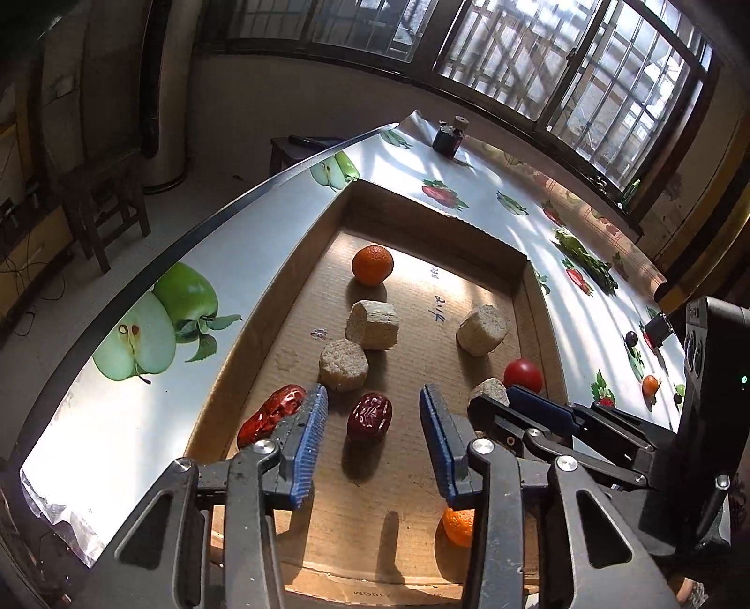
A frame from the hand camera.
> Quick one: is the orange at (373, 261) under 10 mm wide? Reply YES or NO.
NO
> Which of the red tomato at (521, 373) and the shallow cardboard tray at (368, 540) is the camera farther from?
the red tomato
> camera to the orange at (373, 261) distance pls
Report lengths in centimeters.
about 19.8 cm
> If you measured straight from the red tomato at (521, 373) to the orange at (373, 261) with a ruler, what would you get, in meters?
about 0.132 m
